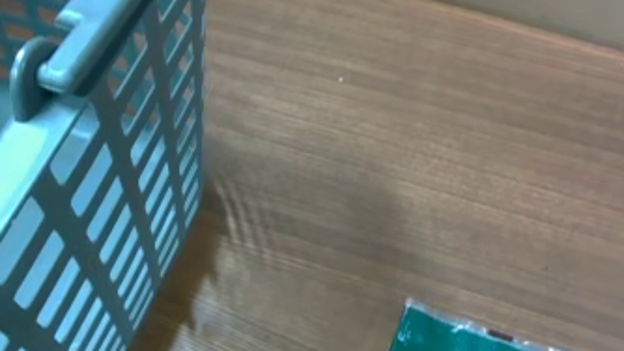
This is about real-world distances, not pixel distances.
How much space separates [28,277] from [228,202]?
0.27 metres

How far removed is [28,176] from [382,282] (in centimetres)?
30.8

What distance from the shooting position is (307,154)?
1.519ft

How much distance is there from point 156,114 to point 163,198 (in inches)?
3.02

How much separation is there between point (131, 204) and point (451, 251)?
0.805 feet

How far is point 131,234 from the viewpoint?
0.895ft

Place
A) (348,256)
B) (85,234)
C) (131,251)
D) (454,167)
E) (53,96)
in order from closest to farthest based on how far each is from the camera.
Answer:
(53,96), (85,234), (131,251), (348,256), (454,167)

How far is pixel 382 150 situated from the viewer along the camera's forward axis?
468 millimetres

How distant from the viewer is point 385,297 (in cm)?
40.7

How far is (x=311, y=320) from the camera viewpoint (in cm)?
39.5

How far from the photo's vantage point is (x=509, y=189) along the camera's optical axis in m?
0.46

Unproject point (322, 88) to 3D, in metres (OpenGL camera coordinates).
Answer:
(0.006, 0.068, -0.495)

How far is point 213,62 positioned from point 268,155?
0.339 ft

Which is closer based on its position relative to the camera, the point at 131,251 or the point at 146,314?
the point at 131,251

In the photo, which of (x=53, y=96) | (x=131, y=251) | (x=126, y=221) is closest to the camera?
(x=53, y=96)

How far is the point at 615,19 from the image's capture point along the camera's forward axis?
514mm

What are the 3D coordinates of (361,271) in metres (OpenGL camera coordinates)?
(0.032, -0.065, -0.416)

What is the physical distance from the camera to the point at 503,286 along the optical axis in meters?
0.42

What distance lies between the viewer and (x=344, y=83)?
0.50 m

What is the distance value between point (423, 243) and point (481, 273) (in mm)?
42

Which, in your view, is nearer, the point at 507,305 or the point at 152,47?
the point at 152,47

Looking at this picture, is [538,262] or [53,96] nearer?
[53,96]

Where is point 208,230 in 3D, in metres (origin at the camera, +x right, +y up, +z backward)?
(-0.075, -0.039, -0.426)
